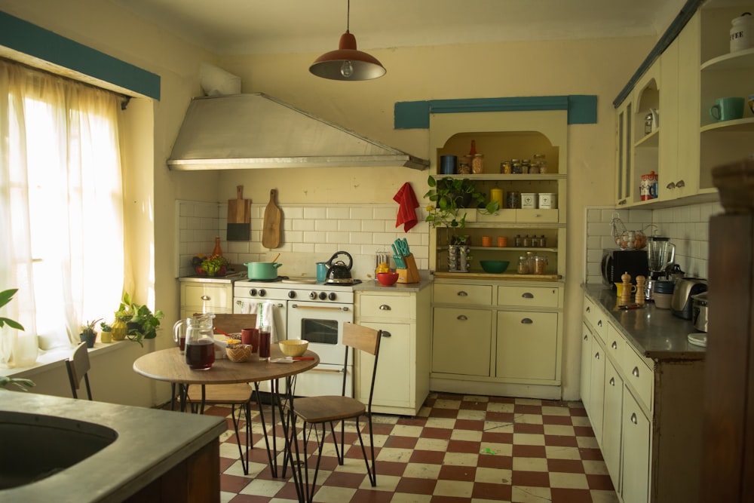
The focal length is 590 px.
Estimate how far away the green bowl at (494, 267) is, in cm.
500.8
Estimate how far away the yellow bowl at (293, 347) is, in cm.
292.6
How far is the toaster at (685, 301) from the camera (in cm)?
310.5
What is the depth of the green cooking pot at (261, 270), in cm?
482.0
